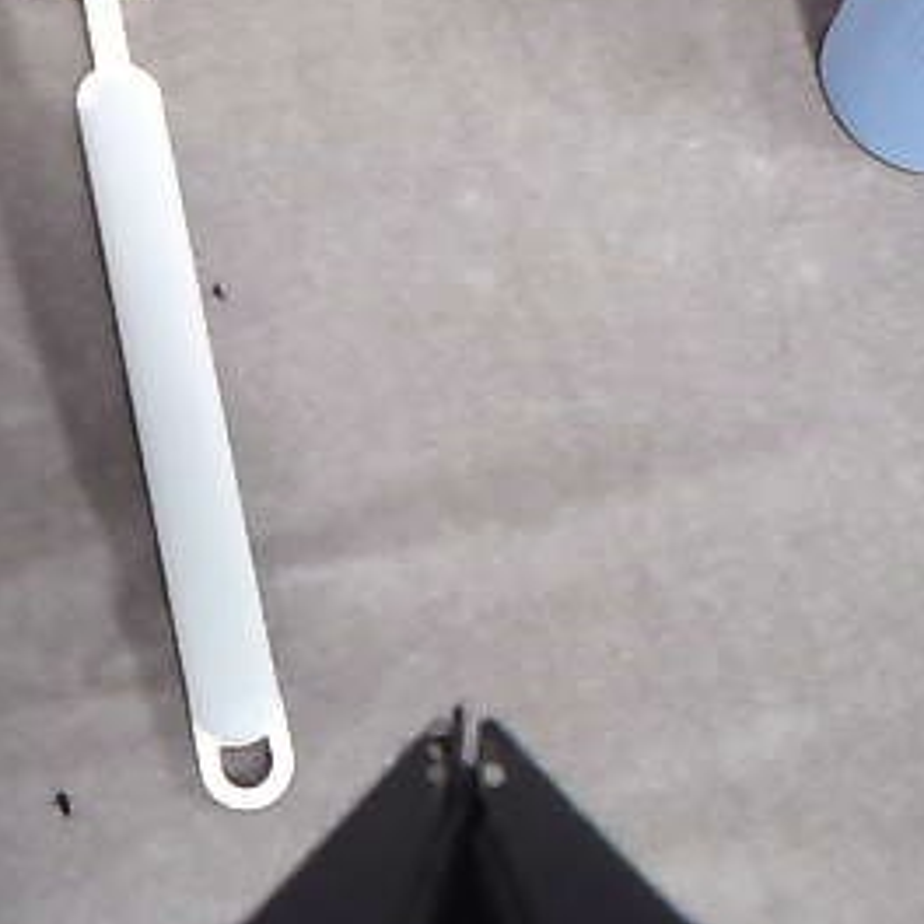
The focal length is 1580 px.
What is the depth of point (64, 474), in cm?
34.6
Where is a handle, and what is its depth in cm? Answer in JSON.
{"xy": [232, 680], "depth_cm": 32.8}
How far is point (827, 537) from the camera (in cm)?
38.9
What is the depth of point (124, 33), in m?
0.391
